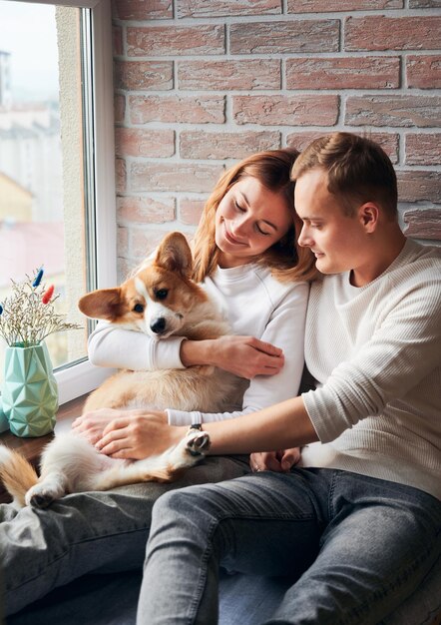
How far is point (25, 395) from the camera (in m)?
1.973
